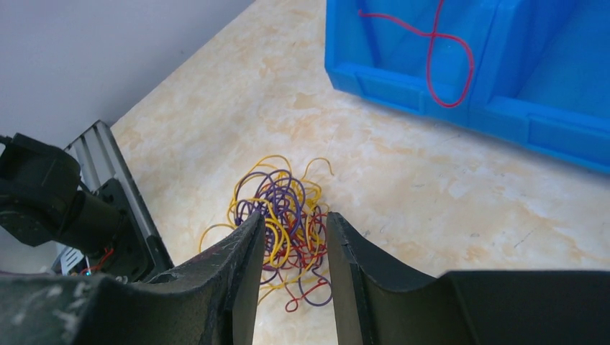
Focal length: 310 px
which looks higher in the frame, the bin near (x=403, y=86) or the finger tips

the bin near (x=403, y=86)

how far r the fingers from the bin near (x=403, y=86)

about 18.3 cm

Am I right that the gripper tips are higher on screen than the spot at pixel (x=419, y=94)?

no

